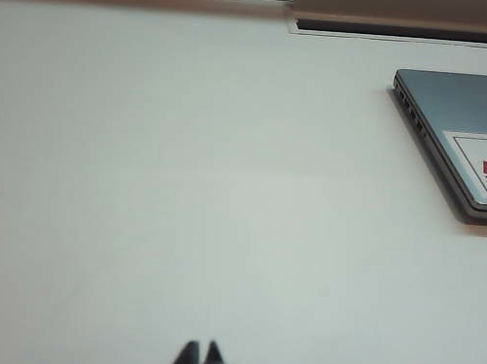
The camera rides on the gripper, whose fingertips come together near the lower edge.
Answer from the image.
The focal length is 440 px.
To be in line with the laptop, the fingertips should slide 22 cm to the right.
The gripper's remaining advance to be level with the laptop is 31 cm.
